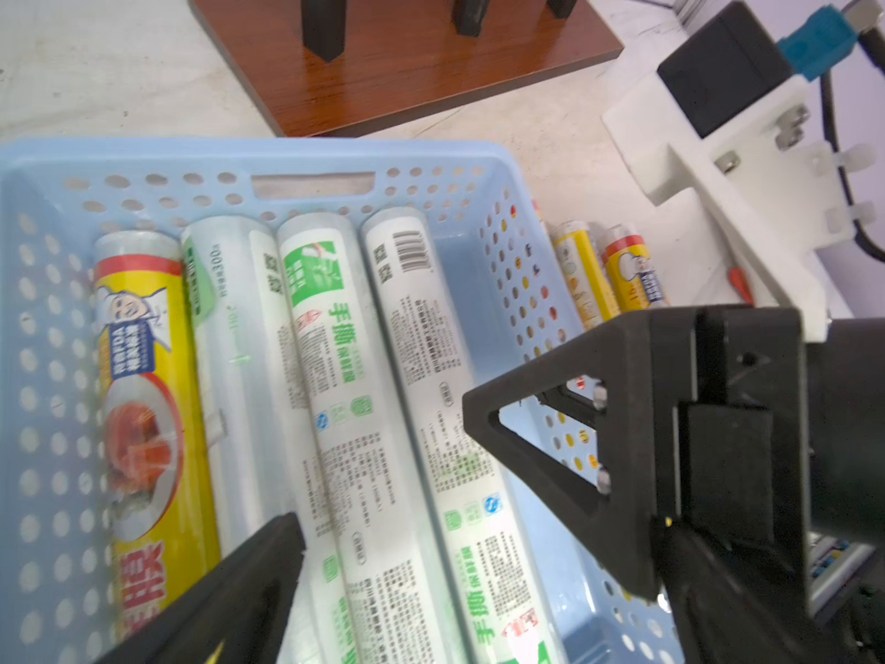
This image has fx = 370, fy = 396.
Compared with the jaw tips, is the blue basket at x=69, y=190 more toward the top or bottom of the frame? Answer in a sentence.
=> The blue basket at x=69, y=190 is nearer the top of the frame than the jaw tips.
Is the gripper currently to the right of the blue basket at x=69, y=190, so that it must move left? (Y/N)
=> Y
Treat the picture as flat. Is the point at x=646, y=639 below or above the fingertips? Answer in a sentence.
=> In the picture, the point at x=646, y=639 is below the fingertips.
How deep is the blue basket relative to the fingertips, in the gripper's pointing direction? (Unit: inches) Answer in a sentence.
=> To be level with the blue basket, the gripper must still advance 5 inches.
